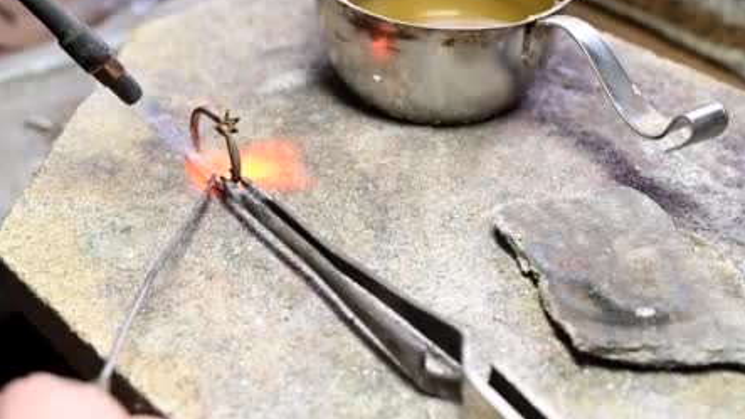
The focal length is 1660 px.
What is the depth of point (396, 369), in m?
0.386
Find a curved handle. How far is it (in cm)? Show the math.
Pixel: (633, 98)
Edges: (544, 19), (703, 140)
Apparent span = √((703 − 544)² + (140 − 19)²) = 200 px
Actual span ≈ 5.2 cm
Depth = focal length × actual span ÷ apparent span = 1660 × 5.2 ÷ 200 = 43.2 cm
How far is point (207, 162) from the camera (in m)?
0.446
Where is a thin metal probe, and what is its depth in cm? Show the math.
Pixel: (150, 283)
Edges: (96, 382), (214, 175)
Apparent span = √((214 − 96)² + (382 − 175)²) = 238 px
Actual span ≈ 5.7 cm
Depth = focal length × actual span ÷ apparent span = 1660 × 5.7 ÷ 238 = 39.8 cm
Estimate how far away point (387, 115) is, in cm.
46.2
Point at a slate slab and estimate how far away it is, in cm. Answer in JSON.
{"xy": [634, 281], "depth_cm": 39.7}
